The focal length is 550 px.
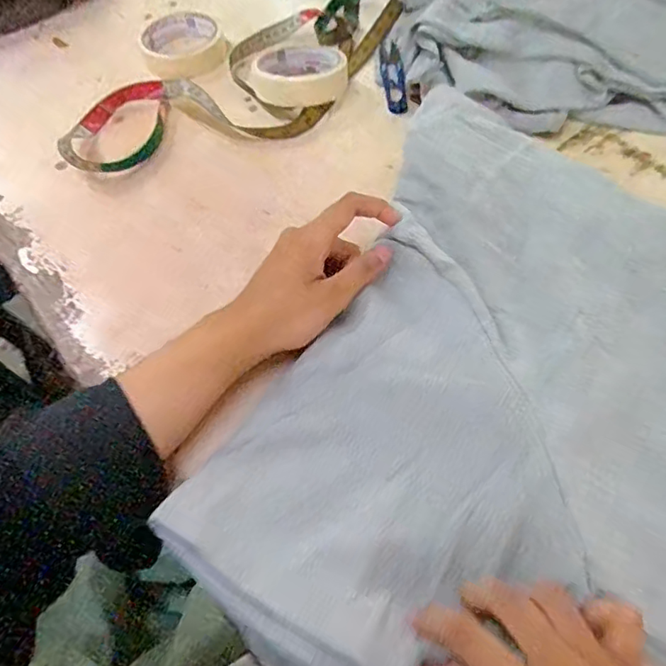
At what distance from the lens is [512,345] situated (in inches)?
13.65

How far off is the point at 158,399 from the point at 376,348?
0.143 meters

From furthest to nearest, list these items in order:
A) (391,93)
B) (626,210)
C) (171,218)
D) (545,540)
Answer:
(391,93), (171,218), (626,210), (545,540)

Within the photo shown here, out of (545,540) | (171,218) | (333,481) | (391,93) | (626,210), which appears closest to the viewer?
(545,540)

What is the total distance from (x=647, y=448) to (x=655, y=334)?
2.88 inches

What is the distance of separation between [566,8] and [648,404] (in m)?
0.401

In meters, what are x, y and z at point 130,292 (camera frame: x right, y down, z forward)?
(-0.164, -0.032, 0.447)

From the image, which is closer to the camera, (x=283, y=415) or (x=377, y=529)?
(x=377, y=529)

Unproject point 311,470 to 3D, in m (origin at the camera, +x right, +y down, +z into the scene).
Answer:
(-0.013, 0.083, 0.332)

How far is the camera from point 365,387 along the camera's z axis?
0.352 metres

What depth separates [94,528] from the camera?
1.164 feet

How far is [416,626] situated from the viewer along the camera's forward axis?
0.286 meters

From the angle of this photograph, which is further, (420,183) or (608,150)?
(608,150)

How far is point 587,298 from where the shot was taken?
1.161 feet

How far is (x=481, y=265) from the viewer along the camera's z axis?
1.243ft

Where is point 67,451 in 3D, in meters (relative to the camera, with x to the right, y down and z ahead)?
(-0.166, 0.074, 0.346)

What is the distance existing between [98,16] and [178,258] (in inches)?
15.56

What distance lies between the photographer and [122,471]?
1.213ft

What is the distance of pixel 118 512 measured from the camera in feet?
1.198

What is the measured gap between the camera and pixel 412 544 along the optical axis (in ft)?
1.017

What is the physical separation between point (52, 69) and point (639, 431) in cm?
66.0

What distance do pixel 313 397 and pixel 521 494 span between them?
0.137 meters

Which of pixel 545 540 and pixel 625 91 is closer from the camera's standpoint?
pixel 545 540
